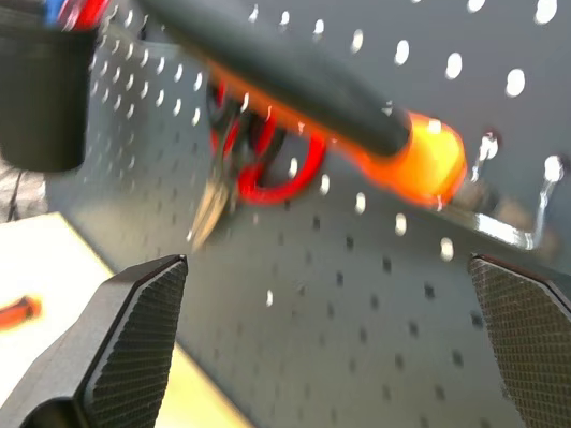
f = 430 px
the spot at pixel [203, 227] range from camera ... 30.0 cm
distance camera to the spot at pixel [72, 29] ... 27.8 cm
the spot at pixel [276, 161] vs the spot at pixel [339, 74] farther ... The spot at pixel [276, 161]
